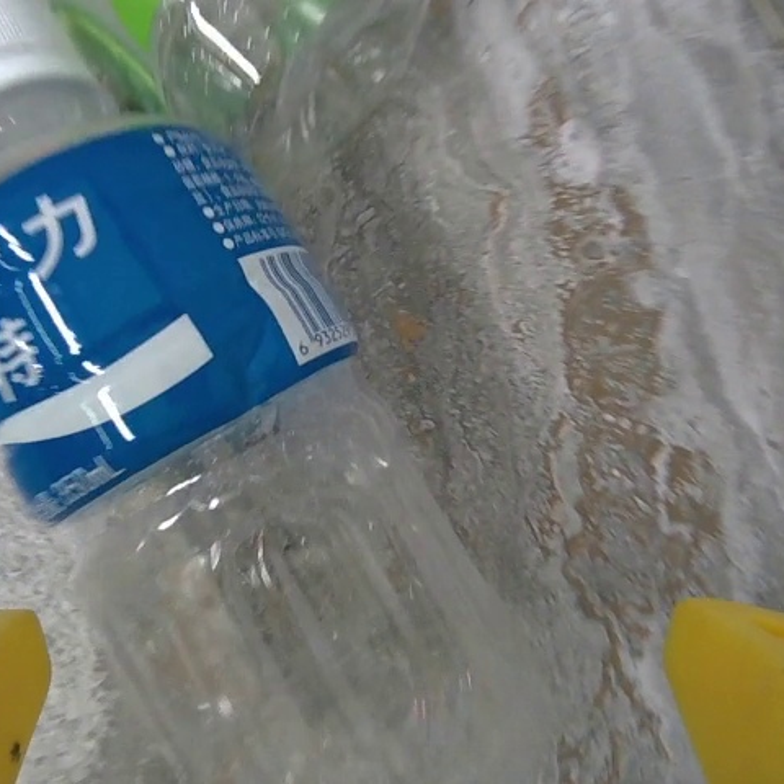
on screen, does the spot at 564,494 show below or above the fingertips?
Above.
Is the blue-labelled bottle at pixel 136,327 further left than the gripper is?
Yes.
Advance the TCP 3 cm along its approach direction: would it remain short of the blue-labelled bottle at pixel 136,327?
No.
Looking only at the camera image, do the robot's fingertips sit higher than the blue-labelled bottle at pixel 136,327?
No.
